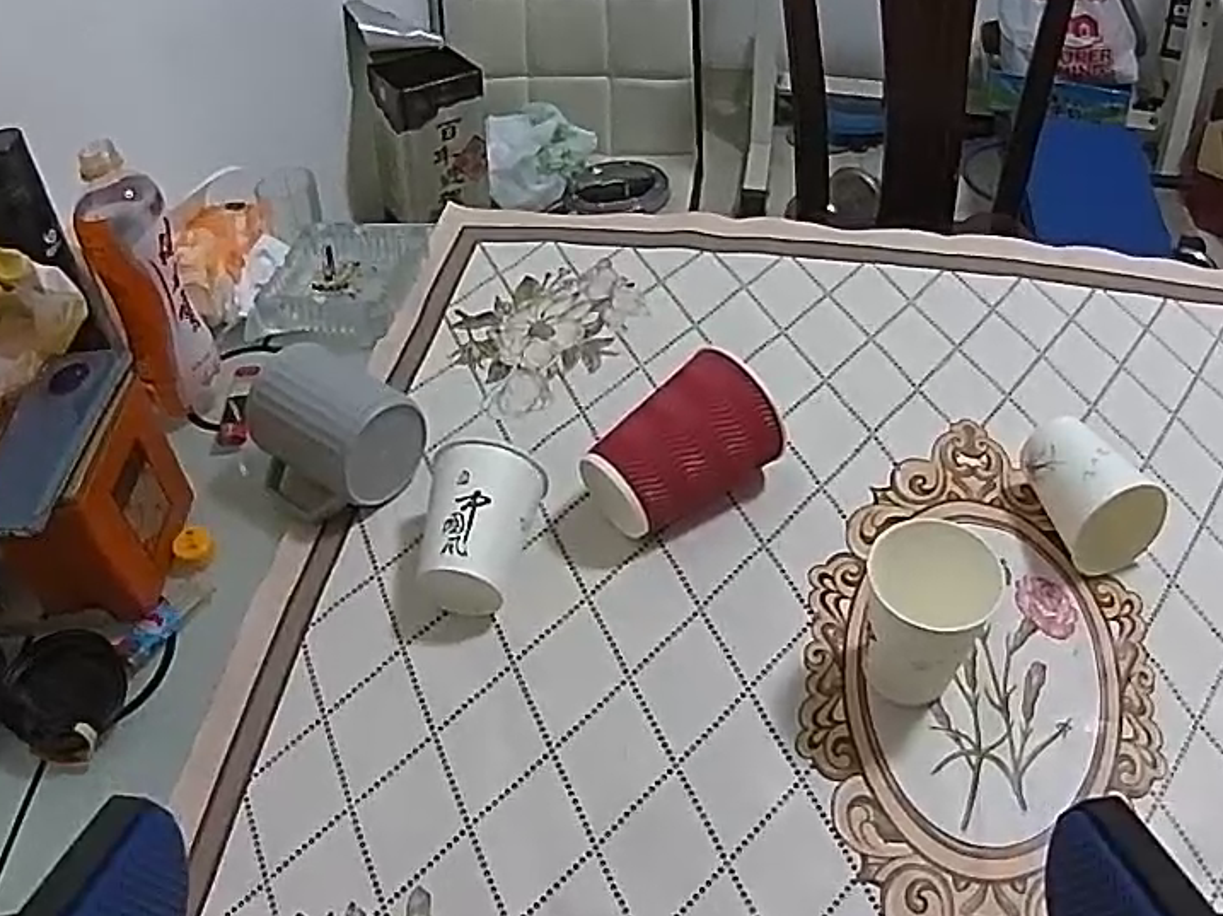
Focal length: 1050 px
> If the arm picks up objects in order from the left of the image to the right, which does it grab first, the white paper cup at pixel (x=938, y=582) or the red ribbed cup at pixel (x=701, y=437)?
the red ribbed cup
> With y measured upward from the image's bottom edge, which of the white paper cup at pixel (x=938, y=582) or the red ribbed cup at pixel (x=701, y=437) comes first when sorting by y ascending?
the white paper cup
> Which is nearer to bumping into the top border of the picture: the red ribbed cup at pixel (x=701, y=437) or the white paper cup at pixel (x=938, y=582)?
the red ribbed cup
> To slide the white paper cup at pixel (x=938, y=582) toward the red ribbed cup at pixel (x=701, y=437), which way do I push it, right or left, from the camera's view?
left
